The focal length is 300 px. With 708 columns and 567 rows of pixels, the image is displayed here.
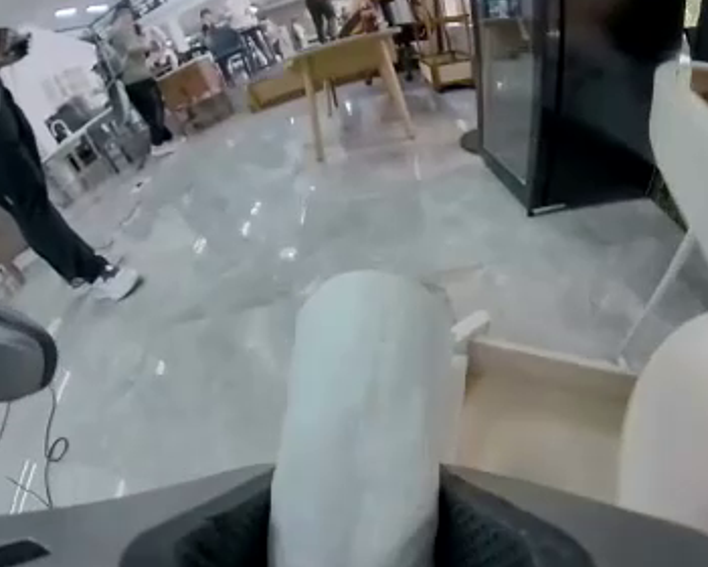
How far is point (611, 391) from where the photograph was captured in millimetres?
284

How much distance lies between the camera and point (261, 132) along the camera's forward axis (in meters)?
2.283

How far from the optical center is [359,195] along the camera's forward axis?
1085 mm

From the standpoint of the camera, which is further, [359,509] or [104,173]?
[104,173]

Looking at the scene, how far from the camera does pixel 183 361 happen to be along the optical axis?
2.344 feet

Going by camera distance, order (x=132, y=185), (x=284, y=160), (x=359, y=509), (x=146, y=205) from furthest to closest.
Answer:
(x=132, y=185) > (x=146, y=205) > (x=284, y=160) > (x=359, y=509)

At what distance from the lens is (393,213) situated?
94.2 cm

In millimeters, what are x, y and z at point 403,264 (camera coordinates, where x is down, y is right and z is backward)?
(-49, 125, -761)

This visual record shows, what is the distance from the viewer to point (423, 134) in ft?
4.556

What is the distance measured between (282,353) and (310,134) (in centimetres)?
163.9

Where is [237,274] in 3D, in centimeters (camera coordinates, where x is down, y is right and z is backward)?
(-3.2, -36.4, -92.5)

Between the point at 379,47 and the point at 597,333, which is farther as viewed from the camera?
the point at 379,47

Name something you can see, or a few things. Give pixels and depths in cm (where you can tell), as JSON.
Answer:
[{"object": "open drawer", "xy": [553, 399], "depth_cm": 33.1}, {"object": "white cloth roll", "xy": [359, 438]}]

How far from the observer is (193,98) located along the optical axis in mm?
3275

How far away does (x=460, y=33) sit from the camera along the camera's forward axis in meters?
1.879

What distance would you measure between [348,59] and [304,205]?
2.196 ft

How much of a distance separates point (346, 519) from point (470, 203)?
94.7 cm

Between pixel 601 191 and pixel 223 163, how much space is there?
6.815ft
